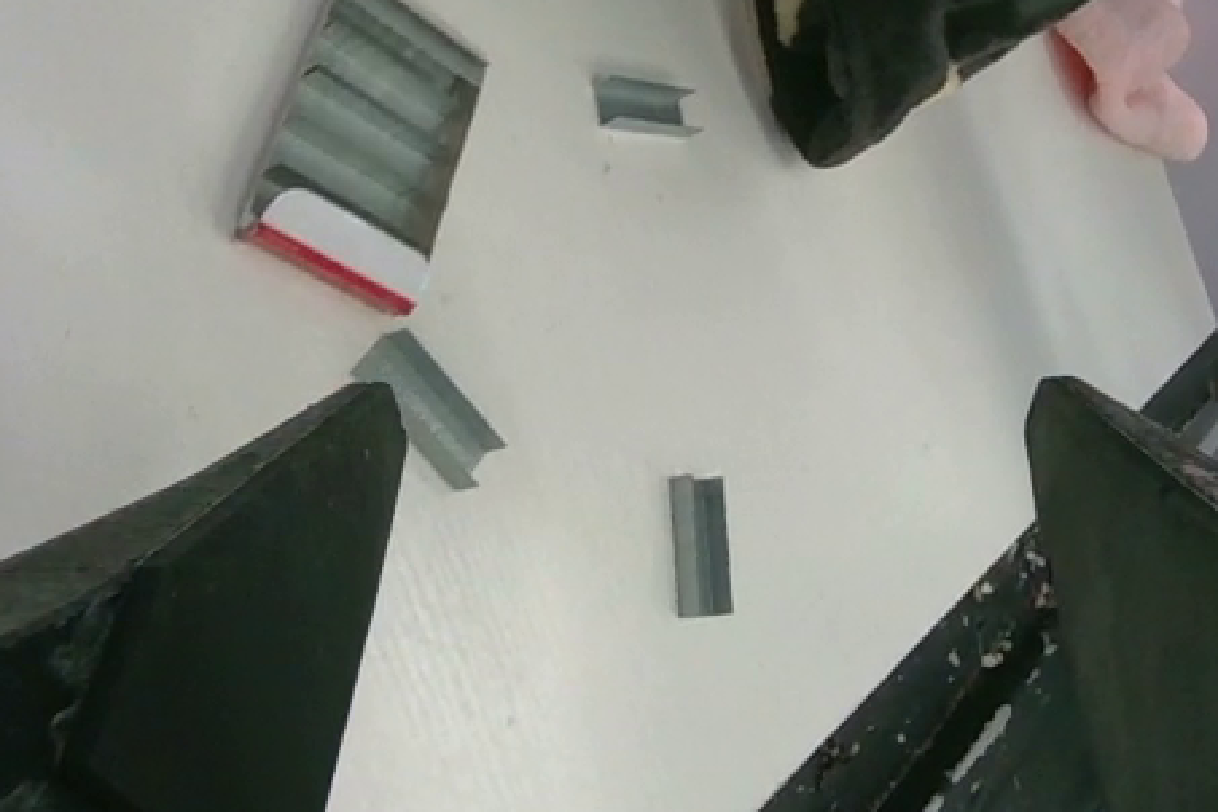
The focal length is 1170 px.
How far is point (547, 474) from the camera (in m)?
0.275
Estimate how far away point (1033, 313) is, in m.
0.505
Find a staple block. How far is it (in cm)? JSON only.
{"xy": [697, 496], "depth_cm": 30.9}
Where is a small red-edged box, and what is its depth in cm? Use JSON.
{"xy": [364, 146], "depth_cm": 25.0}
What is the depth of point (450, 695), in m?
0.240
